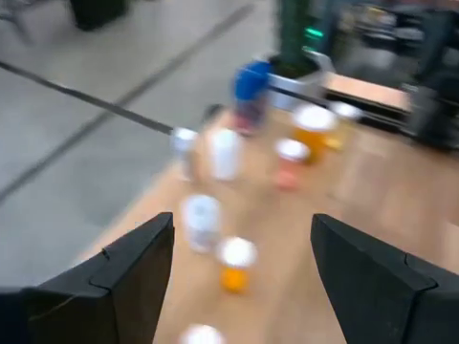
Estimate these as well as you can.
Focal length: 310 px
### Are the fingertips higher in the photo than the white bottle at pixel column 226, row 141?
No

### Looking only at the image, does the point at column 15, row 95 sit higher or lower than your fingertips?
Higher

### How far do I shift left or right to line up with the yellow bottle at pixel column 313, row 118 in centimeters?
Right 10.0 centimetres

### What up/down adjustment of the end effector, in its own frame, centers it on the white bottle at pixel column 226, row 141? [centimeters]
Down 3.1 centimetres

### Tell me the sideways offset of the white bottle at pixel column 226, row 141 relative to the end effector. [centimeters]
Left 0.5 centimetres

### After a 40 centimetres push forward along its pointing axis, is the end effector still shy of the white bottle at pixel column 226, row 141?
No

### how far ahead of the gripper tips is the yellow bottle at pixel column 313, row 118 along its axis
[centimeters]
27.9 centimetres

